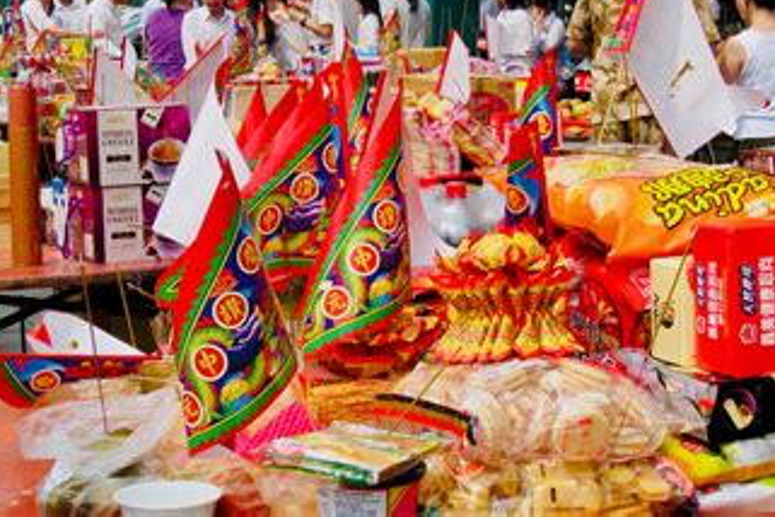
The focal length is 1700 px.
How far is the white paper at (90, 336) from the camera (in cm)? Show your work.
Edges: (26, 347), (144, 352)
True span ≈ 23.2 cm
Apparent span = √((144 - 26)² + (352 - 347)²) = 118 px
Depth = focal length × true span / apparent span = 1700 × 23.2 / 118 = 334.2 cm
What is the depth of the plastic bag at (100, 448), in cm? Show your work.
Edges: (25, 456), (180, 401)
True span ≈ 27.5 cm
Apparent span = √((180 - 25)² + (456 - 401)²) = 164 px
Depth = focal length × true span / apparent span = 1700 × 27.5 / 164 = 285.1 cm
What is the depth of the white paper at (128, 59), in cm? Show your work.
Edges: (128, 39), (129, 78)
True span ≈ 20.2 cm
Apparent span = √((129 - 128)² + (78 - 39)²) = 39 px
Depth = focal length × true span / apparent span = 1700 × 20.2 / 39 = 880.5 cm
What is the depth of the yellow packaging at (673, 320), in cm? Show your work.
Edges: (669, 256), (674, 365)
True span ≈ 19.6 cm
Apparent span = √((674 - 669)² + (365 - 256)²) = 109 px
Depth = focal length × true span / apparent span = 1700 × 19.6 / 109 = 305.7 cm
